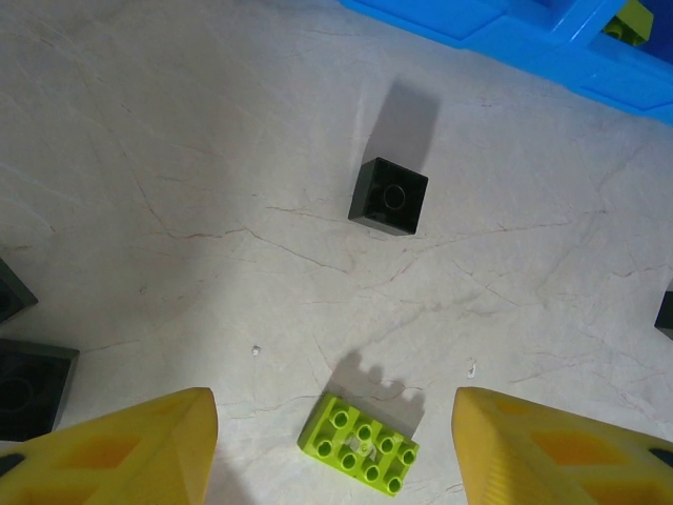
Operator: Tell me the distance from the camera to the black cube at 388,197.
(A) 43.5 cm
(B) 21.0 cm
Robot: B
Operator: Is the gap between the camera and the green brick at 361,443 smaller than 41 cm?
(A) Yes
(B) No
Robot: A
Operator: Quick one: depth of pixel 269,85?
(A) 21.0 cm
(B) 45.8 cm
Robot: A
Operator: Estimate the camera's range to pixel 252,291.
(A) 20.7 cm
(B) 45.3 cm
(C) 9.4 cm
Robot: A
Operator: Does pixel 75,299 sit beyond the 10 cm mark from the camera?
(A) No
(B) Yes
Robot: B
